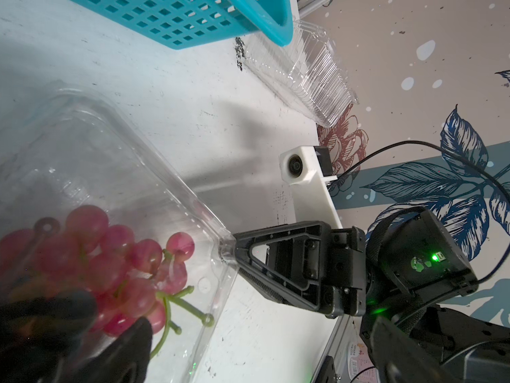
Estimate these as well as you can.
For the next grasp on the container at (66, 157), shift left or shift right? It's left for the container at (66, 157).
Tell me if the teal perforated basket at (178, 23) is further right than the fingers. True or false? false
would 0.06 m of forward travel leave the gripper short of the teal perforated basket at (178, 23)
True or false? true
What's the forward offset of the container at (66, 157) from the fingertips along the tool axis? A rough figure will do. 0.07 m more.
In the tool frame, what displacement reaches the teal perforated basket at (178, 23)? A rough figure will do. The gripper should go 0.06 m left, 0.12 m up and 0.14 m forward.
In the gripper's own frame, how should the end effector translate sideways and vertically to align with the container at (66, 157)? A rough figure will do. The alignment correction needed for the container at (66, 157) in the gripper frame is 0.12 m left and 0.05 m up.
